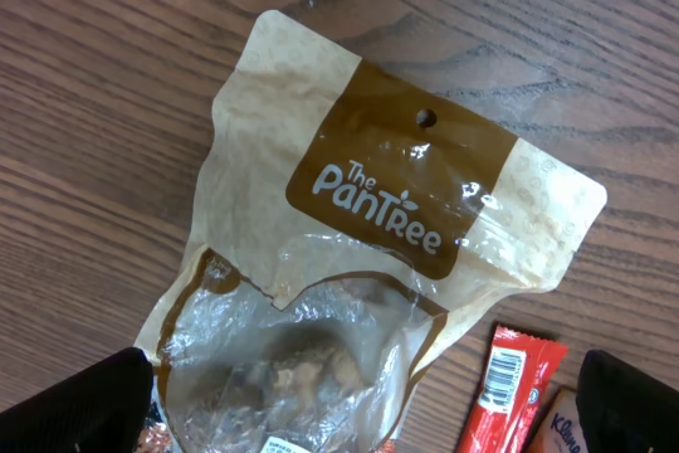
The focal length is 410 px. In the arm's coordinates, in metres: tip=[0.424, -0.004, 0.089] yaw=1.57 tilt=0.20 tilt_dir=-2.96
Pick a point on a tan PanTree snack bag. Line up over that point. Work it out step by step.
Tan PanTree snack bag: at (385, 214)
Where the gripper would land: (363, 270)
Error right in the picture: about 0.008 m
Error up in the picture: about 0.022 m
Picture right, in the arm's axes = (cos(yaw), sin(yaw)) = (cos(1.57), sin(1.57)) = (0.001, 1.000)
Picture up, in the arm's axes = (-sin(yaw), cos(yaw)) = (-1.000, 0.001)
Move = error right * picture right + error up * picture up = 0.008 * (0.001, 1.000) + 0.022 * (-1.000, 0.001) = (-0.022, 0.008) m
Target = tip + move = (0.424, -0.004) + (-0.022, 0.008) = (0.402, 0.004) m
Distance to move = sqrt((-0.022)^2 + 0.008^2) = 0.023 m
Lined up before the move (within 0.02 m)? 0.023 >= 0.02, so no
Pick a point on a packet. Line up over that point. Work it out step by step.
Packet: at (527, 356)
Where the gripper would land: (363, 270)
Error right in the picture: about 0.076 m
Error up in the picture: about -0.048 m
Picture right, in the arm's axes = (cos(yaw), sin(yaw)) = (cos(1.57), sin(1.57)) = (0.001, 1.000)
Picture up, in the arm's axes = (-sin(yaw), cos(yaw)) = (-1.000, 0.001)
Move = error right * picture right + error up * picture up = 0.076 * (0.001, 1.000) + (-0.048) * (-1.000, 0.001) = (0.048, 0.076) m
Target = tip + move = (0.424, -0.004) + (0.048, 0.076) = (0.472, 0.072) m
Distance to move = sqrt(0.048^2 + 0.076^2) = 0.090 m
Lined up before the move (within 0.02 m)? 0.090 >= 0.02, so no
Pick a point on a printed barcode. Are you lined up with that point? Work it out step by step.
Printed barcode: at (504, 366)
Where the gripper would land: (363, 270)
Error right in the picture: about 0.065 m
Error up in the picture: about -0.054 m
Picture right, in the arm's axes = (cos(yaw), sin(yaw)) = (cos(1.57), sin(1.57)) = (0.001, 1.000)
Picture up, in the arm's axes = (-sin(yaw), cos(yaw)) = (-1.000, 0.001)
Move = error right * picture right + error up * picture up = 0.065 * (0.001, 1.000) + (-0.054) * (-1.000, 0.001) = (0.054, 0.065) m
Target = tip + move = (0.424, -0.004) + (0.054, 0.065) = (0.478, 0.061) m
Distance to move = sqrt(0.054^2 + 0.065^2) = 0.085 m
Lined up (within 0.02 m)? 0.085 >= 0.02, so no
